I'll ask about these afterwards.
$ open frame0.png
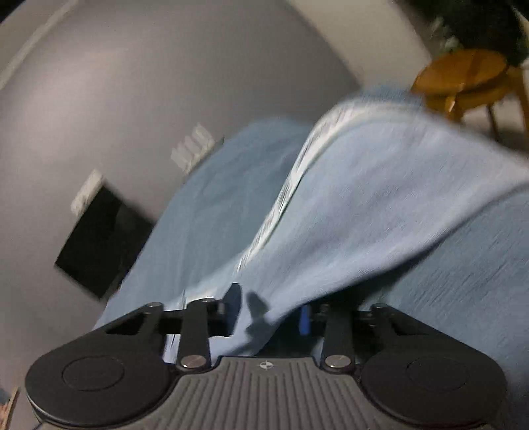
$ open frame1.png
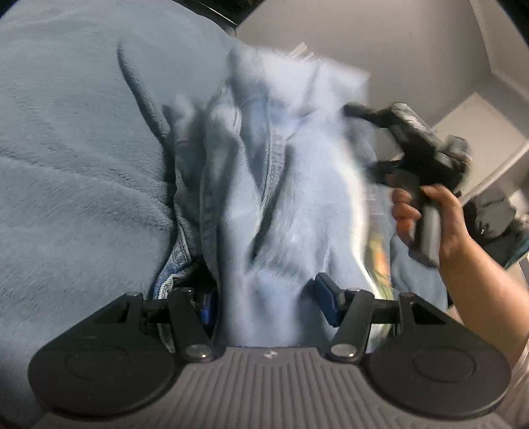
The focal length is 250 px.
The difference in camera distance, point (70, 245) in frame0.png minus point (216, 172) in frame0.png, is 0.7 m.
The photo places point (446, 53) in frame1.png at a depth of 1.6 m.
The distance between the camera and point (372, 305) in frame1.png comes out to 0.1 m.
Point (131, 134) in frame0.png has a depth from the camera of 1.5 m.
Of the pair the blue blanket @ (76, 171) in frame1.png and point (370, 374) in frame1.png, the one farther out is the blue blanket @ (76, 171) in frame1.png.
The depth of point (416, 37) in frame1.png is 1.5 m.
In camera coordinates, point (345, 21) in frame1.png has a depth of 1.4 m.
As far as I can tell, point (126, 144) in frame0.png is 1.5 m from the camera.
